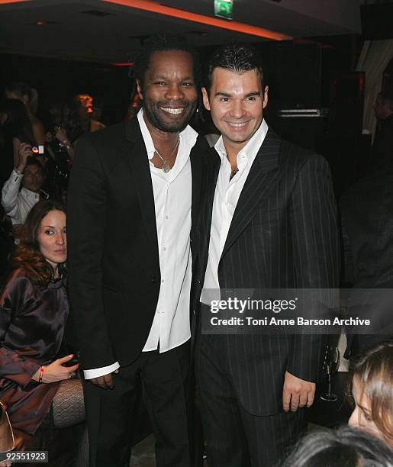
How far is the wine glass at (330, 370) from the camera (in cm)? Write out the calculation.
Endpoints: (331, 345), (328, 402)
Physical size ≈ 24.0 cm
Apparent size = √((331 - 328)² + (402 - 345)²) = 57 px
Focal length ≈ 580 px
Depth = focal length × physical size / apparent size = 580 × 24.0 / 57 = 244.2 cm
